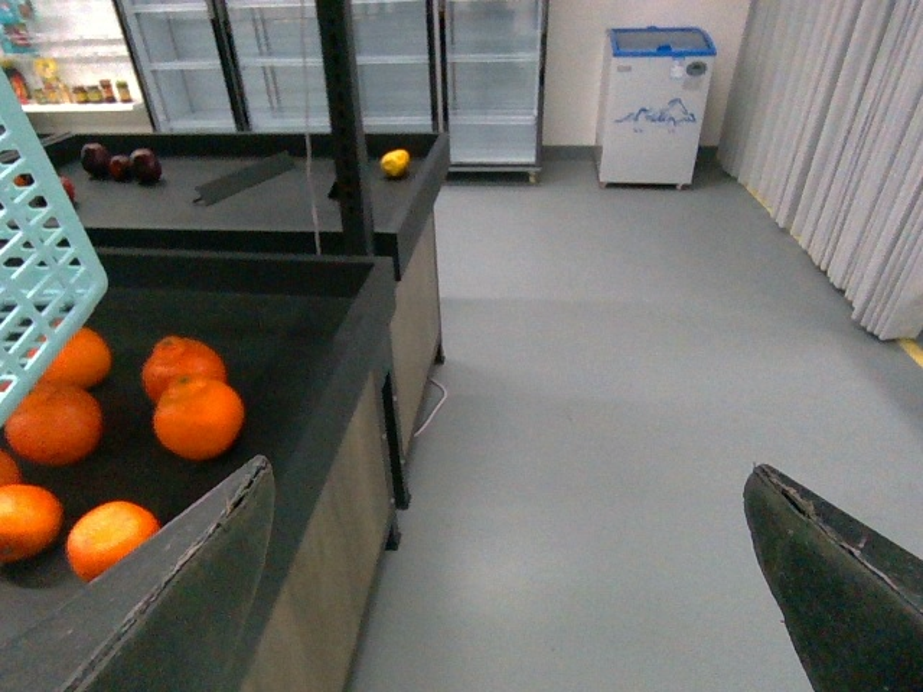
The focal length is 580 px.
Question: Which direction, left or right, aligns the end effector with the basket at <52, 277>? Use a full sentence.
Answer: Horizontally, the basket at <52, 277> is offset from the gripper to the left.

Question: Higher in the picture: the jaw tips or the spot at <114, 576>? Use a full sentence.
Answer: In the picture, the jaw tips appear higher than the spot at <114, 576>.

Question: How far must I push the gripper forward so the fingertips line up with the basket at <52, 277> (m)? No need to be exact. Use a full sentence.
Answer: The forward distance from the fingertips along the gripper's pointing direction to the basket at <52, 277> is 0.28 meters.

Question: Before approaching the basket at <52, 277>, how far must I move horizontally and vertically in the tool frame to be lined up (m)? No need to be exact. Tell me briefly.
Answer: Shift 0.29 meters left and 0.08 meters down.

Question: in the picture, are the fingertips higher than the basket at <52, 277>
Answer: No.

